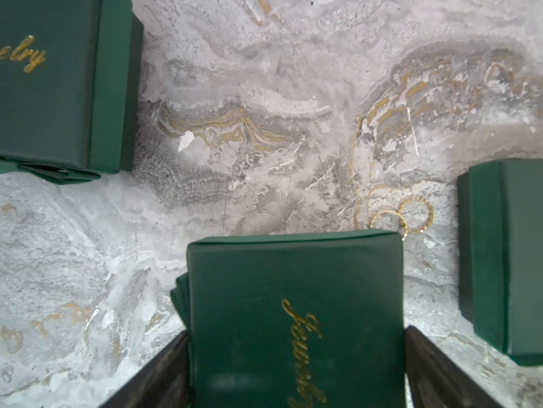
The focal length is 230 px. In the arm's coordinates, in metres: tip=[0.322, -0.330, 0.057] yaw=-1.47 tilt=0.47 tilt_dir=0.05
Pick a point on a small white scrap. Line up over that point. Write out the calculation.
Small white scrap: at (186, 139)
Spot straight below the gripper: (299, 338)
Offset right in the image: about -0.065 m
Offset up in the image: about 0.089 m
Image right, in the arm's axes = (cos(yaw), sin(yaw)) = (cos(-1.47), sin(-1.47)) = (0.101, -0.995)
Image up, in the arm's axes = (-sin(yaw), cos(yaw)) = (0.995, 0.101)
Move = offset right * image right + offset up * image up = -0.065 * (0.101, -0.995) + 0.089 * (0.995, 0.101) = (0.082, 0.074) m
Target = tip + move = (0.322, -0.330) + (0.082, 0.074) = (0.404, -0.256) m
Length of the move = sqrt(0.082^2 + 0.074^2) = 0.110 m
Lined up to begin with (within 0.02 m)? 0.110 >= 0.02, so no
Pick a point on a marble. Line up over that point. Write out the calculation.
Marble: at (315, 111)
Spot straight below the gripper: (299, 338)
Offset right in the image: about 0.010 m
Offset up in the image: about 0.103 m
Image right, in the arm's axes = (cos(yaw), sin(yaw)) = (cos(-1.47), sin(-1.47)) = (0.101, -0.995)
Image up, in the arm's axes = (-sin(yaw), cos(yaw)) = (0.995, 0.101)
Move = offset right * image right + offset up * image up = 0.010 * (0.101, -0.995) + 0.103 * (0.995, 0.101) = (0.103, 0.000) m
Target = tip + move = (0.322, -0.330) + (0.103, 0.000) = (0.425, -0.330) m
Length of the move = sqrt(0.103^2 + 0.000^2) = 0.103 m
Lined up to begin with (within 0.02 m)? 0.103 >= 0.02, so no
